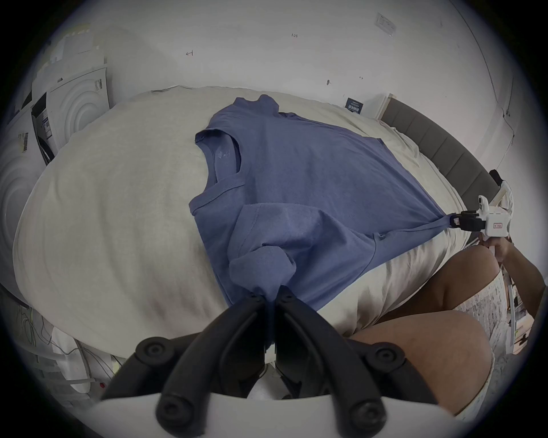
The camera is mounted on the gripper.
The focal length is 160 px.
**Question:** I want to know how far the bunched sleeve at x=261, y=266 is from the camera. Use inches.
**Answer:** Maybe 4in.

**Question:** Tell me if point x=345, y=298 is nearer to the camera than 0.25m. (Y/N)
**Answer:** Y

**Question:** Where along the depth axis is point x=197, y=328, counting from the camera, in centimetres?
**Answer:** I'd say 11cm.

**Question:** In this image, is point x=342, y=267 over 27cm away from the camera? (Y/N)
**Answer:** N

